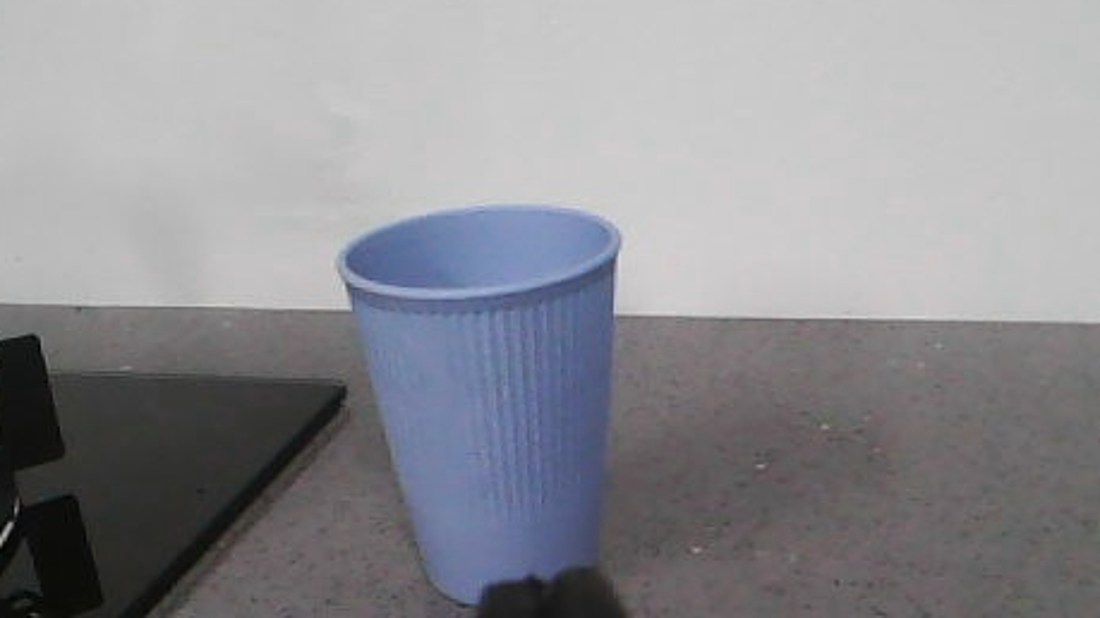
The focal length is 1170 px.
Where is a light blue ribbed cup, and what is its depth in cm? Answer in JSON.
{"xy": [485, 307], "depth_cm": 30.4}
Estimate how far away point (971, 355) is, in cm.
50.3
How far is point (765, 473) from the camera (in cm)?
42.6
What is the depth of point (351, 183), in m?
0.592
